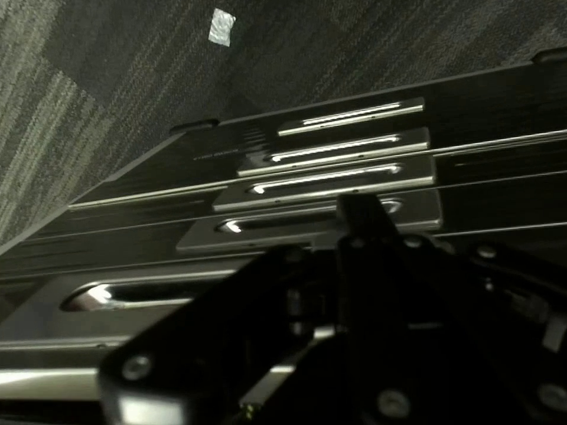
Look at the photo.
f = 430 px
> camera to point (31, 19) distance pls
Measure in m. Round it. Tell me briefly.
From the viewpoint of this photo, point (31, 19) is 1.03 metres away.
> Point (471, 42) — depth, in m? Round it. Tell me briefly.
Point (471, 42) has a depth from the camera of 0.84 metres.
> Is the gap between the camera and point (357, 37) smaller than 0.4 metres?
No
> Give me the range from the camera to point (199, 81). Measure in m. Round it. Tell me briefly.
Point (199, 81) sits 1.00 metres from the camera.
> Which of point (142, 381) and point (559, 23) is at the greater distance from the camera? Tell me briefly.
Of point (142, 381) and point (559, 23), the one farther from the camera is point (559, 23).
